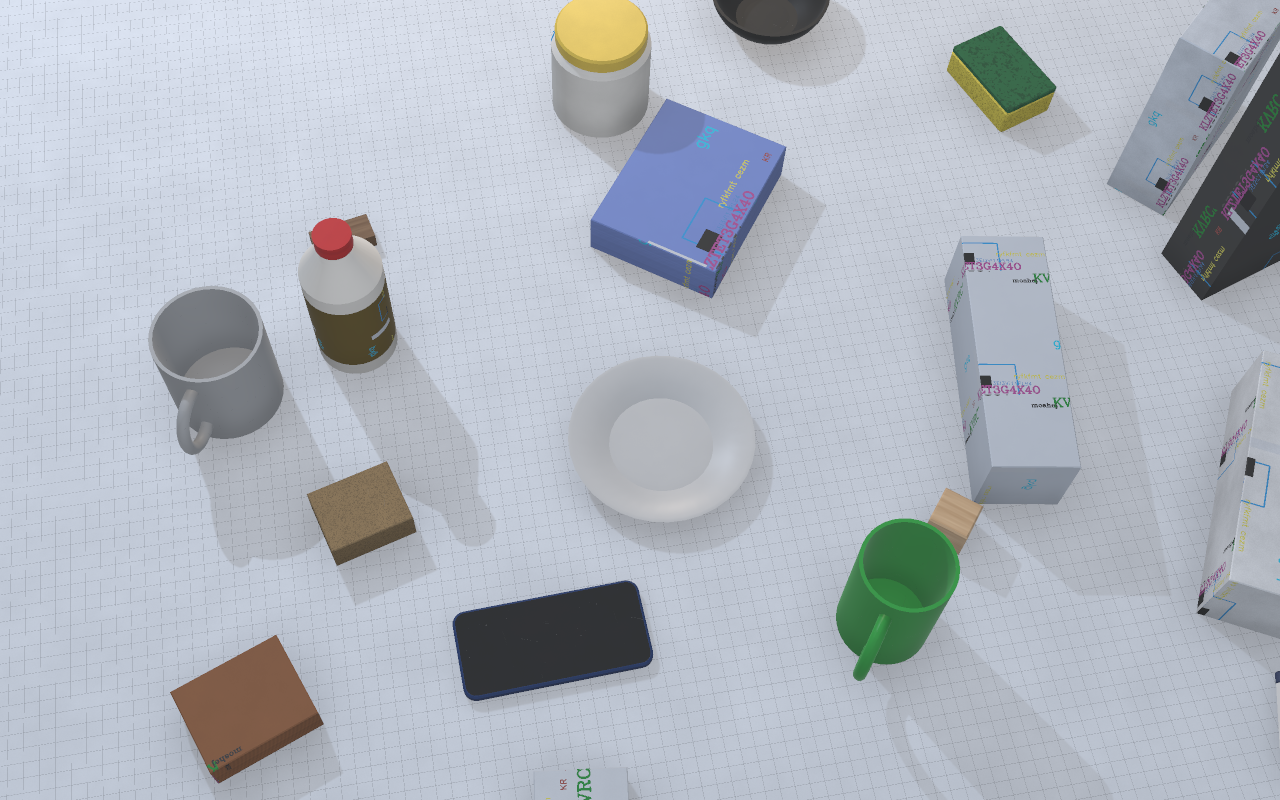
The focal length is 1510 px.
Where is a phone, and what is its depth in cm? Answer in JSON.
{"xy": [551, 640], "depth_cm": 115.0}
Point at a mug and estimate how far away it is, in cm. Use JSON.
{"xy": [211, 349], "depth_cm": 126.3}
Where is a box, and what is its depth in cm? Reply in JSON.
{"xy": [362, 513], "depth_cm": 117.3}
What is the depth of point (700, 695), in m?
1.14
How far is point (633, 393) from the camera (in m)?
1.26
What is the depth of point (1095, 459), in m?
1.25
